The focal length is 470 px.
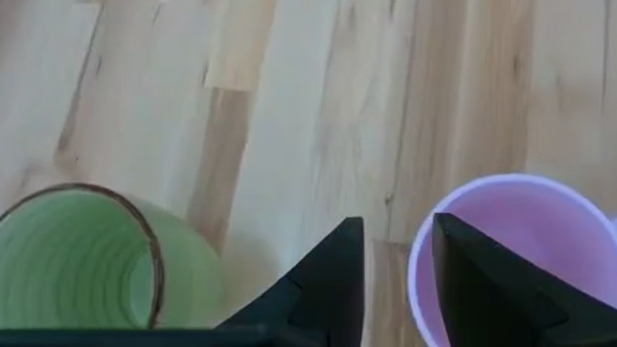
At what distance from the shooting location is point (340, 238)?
9.3 centimetres

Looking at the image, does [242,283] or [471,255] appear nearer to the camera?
[471,255]

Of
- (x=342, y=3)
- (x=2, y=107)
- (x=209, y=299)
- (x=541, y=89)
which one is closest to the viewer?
(x=209, y=299)

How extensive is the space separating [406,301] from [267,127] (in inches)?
5.44

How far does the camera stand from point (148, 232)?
7.80 inches

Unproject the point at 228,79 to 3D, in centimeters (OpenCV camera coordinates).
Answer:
(-5.4, -6.4, 32.4)

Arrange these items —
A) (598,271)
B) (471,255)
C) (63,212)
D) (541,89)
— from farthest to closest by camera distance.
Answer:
(541,89), (63,212), (598,271), (471,255)

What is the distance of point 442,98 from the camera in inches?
11.52

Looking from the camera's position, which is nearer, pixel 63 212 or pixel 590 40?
pixel 63 212

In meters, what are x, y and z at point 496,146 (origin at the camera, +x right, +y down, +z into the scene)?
(0.115, -0.016, 0.280)

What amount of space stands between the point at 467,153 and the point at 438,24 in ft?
0.298

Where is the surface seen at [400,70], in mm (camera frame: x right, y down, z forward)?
(60, -67, 302)

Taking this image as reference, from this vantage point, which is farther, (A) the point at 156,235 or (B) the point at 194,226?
(B) the point at 194,226

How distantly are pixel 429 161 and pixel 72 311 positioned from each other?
208mm

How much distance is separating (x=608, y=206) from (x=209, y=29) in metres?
0.282

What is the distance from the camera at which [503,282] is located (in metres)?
0.070

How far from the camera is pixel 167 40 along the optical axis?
34.0 cm

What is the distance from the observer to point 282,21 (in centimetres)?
32.7

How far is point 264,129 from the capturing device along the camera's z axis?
31.1 centimetres

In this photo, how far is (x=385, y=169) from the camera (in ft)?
0.952

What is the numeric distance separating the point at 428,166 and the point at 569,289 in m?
0.222

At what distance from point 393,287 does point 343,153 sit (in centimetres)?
8.7

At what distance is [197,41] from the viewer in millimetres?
335
